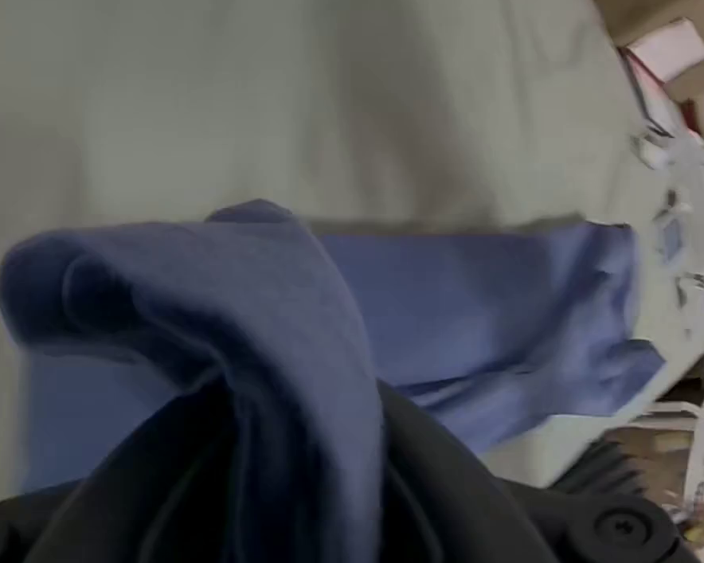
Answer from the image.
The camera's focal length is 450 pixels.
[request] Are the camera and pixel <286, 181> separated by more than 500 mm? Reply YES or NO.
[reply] NO
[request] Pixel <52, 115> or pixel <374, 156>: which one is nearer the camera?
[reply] pixel <52, 115>
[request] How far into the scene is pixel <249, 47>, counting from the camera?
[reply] about 218 mm
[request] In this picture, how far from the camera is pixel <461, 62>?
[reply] about 361 mm
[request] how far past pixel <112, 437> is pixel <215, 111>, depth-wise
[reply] about 42 mm
